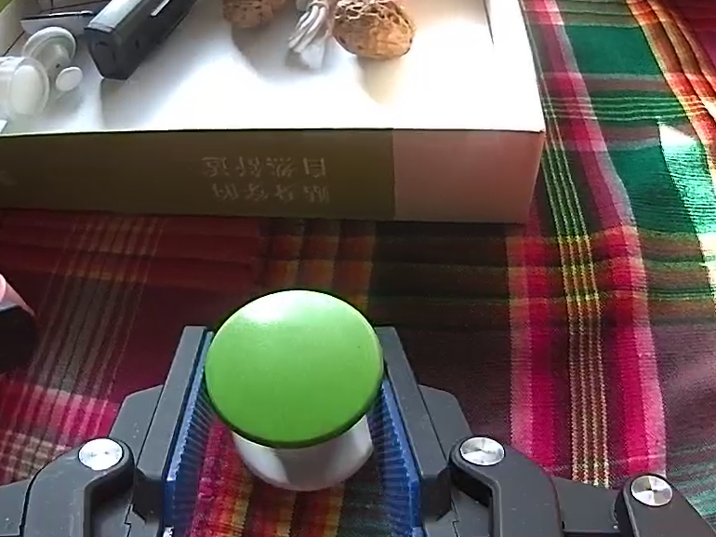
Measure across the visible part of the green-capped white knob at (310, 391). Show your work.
True size ~ 3.1 cm
Opposite edges: (205, 375), (375, 402)
Size in pixels = sqrt((375 - 205)**2 + (402 - 375)**2) = 172 px
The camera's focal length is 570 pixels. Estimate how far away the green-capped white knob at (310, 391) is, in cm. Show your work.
Distance = focal length * true size / size in pixels = 570 * 3.1 / 172 = 10.3 cm
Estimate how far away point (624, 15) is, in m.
0.211
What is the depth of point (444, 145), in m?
0.132
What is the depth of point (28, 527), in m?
0.061
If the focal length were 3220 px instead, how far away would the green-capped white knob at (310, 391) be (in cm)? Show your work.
Distance = focal length * true size / size in pixels = 3220 * 3.1 / 172 = 58.0 cm
